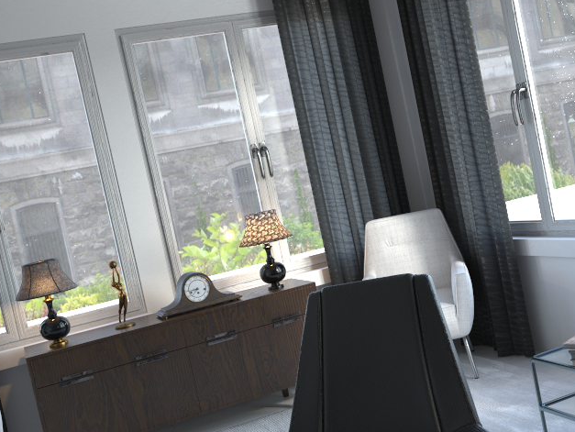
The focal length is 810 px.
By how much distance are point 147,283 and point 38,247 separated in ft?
1.87

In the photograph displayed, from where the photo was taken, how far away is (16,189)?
4.15 m

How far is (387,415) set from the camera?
87.5 inches

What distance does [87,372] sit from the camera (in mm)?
3732

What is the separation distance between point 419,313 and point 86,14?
277 cm

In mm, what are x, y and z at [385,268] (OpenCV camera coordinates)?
(544, 290, 4474)

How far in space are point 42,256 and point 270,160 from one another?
128cm

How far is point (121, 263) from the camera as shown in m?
4.29

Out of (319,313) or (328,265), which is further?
(328,265)

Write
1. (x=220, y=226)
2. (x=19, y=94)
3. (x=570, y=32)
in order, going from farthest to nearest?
(x=220, y=226) → (x=19, y=94) → (x=570, y=32)

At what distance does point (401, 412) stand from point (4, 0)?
119 inches

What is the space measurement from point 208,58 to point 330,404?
2664 millimetres

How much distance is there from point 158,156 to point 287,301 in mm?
1063

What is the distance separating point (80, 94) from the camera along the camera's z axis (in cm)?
426

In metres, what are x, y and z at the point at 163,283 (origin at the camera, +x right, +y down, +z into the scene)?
(-0.65, 0.36, 4.35)

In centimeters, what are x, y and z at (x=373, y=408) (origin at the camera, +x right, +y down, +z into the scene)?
(24, 53, 224)

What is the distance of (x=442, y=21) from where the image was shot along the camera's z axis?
13.5 ft

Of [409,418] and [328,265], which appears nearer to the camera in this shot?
[409,418]

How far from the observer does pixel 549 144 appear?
3.82 metres

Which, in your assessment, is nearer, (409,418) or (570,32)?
(409,418)

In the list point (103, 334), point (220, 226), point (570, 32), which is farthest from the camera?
point (220, 226)

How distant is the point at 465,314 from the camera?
392cm

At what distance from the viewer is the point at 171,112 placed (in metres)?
4.41
